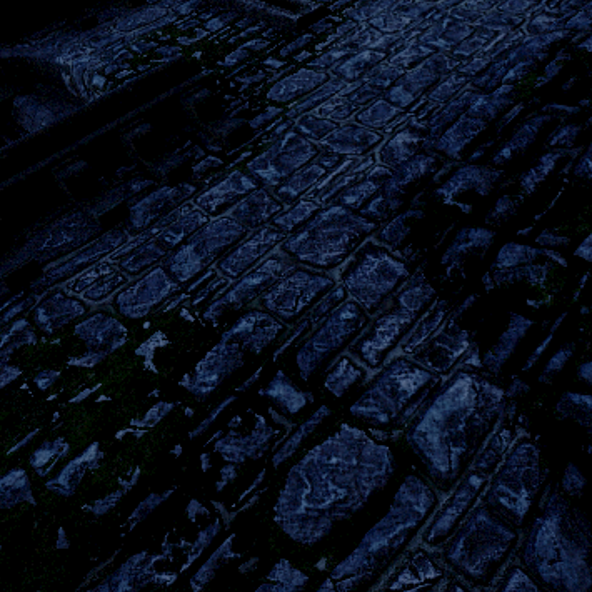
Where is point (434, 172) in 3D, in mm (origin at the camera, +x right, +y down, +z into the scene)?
(1380, -1260, 5328)

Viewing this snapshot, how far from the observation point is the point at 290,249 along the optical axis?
16.4ft

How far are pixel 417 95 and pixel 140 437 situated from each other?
502 cm

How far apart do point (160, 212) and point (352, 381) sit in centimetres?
267

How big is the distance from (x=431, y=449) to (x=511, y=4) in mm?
7110

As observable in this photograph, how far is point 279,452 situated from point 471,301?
1958 mm

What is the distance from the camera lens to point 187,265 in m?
4.95

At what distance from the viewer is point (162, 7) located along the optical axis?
8.54m

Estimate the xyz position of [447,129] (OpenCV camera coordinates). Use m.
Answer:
(1.66, -1.85, 5.78)

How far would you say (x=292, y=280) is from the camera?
477cm

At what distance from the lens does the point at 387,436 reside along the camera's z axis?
3904 mm

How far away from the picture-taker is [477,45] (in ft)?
23.2

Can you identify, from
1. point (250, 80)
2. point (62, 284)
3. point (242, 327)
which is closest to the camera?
point (242, 327)

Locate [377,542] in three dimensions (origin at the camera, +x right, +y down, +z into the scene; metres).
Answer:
(0.49, 1.48, 3.51)

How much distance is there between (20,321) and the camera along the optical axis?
4.66m

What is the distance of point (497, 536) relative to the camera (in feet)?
11.5

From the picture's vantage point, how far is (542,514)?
357 cm

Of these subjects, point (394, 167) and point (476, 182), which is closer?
point (476, 182)

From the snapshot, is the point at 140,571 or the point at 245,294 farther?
the point at 245,294

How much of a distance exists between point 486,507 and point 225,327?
225 cm

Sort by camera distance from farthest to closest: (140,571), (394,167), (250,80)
(250,80)
(394,167)
(140,571)

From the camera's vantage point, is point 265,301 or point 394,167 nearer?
point 265,301

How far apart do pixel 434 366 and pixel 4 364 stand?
3.47 metres
